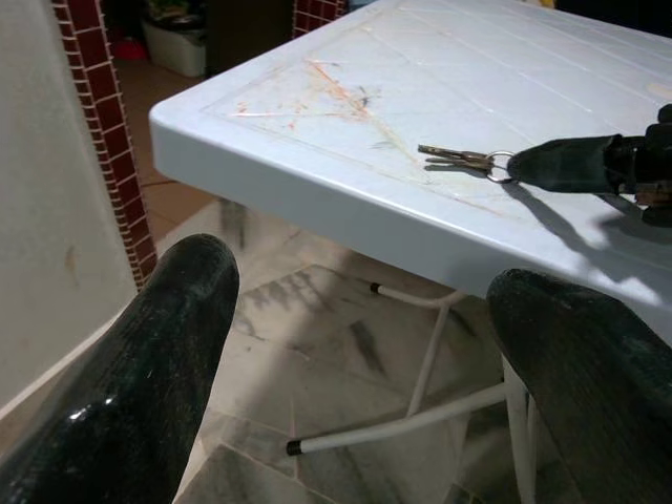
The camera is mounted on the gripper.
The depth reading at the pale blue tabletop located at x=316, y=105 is 320 mm.
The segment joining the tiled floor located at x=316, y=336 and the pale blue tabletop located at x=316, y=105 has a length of 745 mm.
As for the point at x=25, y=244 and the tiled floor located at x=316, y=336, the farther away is the tiled floor located at x=316, y=336.
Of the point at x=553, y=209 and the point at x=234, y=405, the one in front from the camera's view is the point at x=553, y=209.
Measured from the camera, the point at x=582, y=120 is 388 mm away.
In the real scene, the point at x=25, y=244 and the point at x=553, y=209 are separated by 729 mm, point to point.
